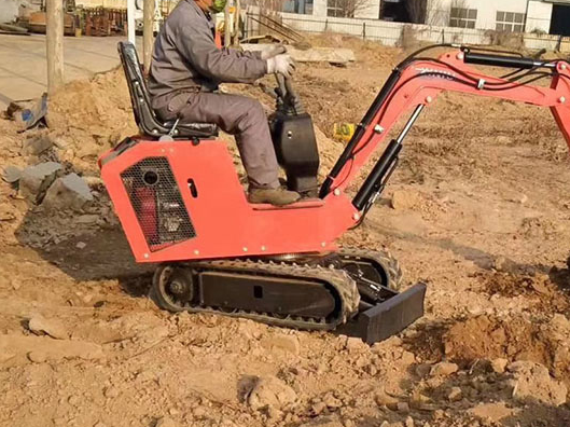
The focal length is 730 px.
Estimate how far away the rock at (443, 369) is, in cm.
445.1
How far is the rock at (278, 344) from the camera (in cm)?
473.0
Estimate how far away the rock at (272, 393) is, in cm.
405.9
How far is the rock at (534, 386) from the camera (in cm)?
415.2
